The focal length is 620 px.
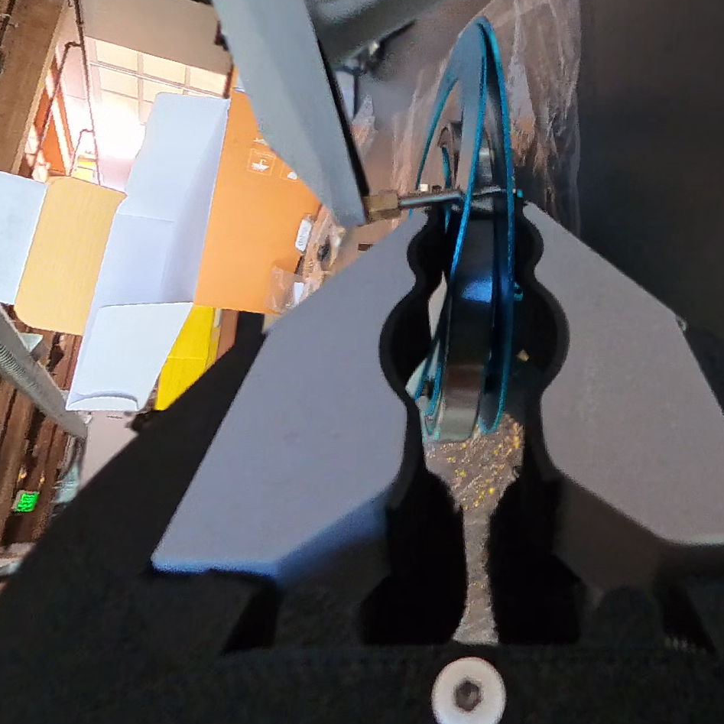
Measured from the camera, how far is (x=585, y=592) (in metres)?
0.152

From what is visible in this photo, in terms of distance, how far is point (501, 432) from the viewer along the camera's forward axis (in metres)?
0.197

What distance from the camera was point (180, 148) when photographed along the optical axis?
918 millimetres

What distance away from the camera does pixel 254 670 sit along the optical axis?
0.058m

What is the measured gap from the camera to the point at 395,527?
0.244 feet

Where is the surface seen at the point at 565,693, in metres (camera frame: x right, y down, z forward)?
(0.017, 0.026, 0.052)

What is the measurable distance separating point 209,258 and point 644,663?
0.588 metres

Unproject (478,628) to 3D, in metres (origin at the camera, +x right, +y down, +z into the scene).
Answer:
(0.038, 0.080, 0.199)

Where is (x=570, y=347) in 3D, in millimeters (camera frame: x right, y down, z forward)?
(31, -2, 88)

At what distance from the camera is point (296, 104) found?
0.116 metres

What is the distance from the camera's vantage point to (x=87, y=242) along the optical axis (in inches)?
56.71

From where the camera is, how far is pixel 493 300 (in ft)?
0.412

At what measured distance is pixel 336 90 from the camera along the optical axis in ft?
0.392
